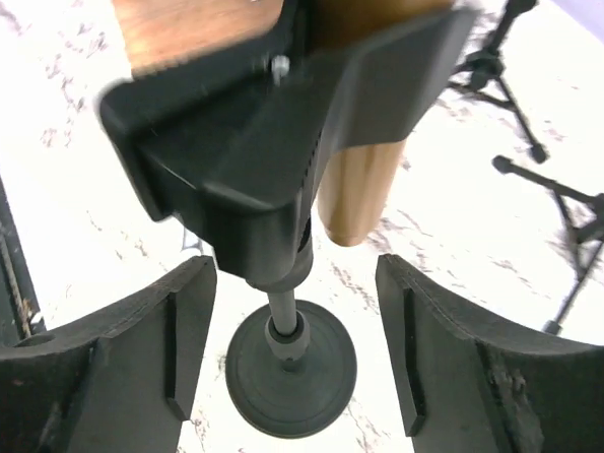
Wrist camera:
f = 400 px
Euclidean distance to the small tripod at (x=484, y=64) from fingertips:
36.8 centimetres
